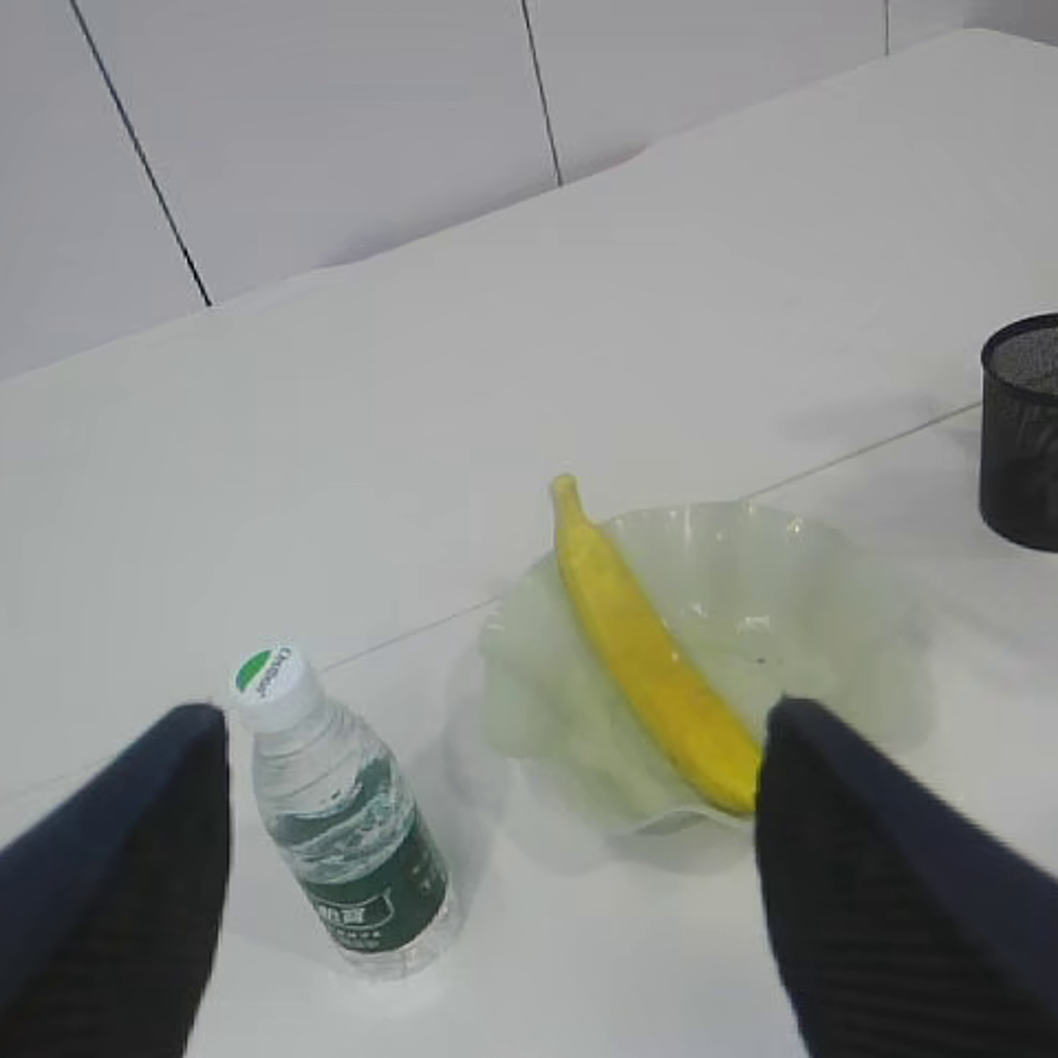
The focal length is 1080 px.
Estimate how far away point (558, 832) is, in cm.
52.8
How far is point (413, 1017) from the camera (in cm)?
47.4
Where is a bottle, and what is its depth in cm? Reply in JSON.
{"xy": [344, 825], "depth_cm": 42.8}
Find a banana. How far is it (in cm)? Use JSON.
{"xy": [682, 710], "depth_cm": 52.2}
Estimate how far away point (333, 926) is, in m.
0.464
